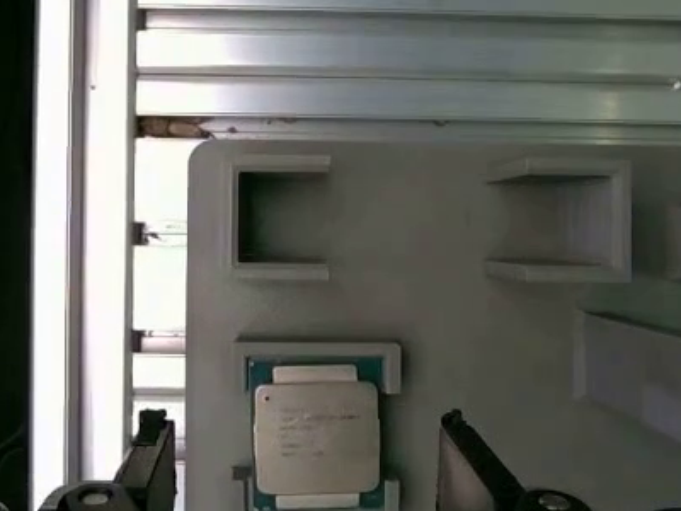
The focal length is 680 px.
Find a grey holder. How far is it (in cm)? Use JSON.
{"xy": [566, 234], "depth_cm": 24.0}
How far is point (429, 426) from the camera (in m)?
0.24
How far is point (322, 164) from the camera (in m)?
0.21
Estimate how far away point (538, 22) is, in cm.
25.3
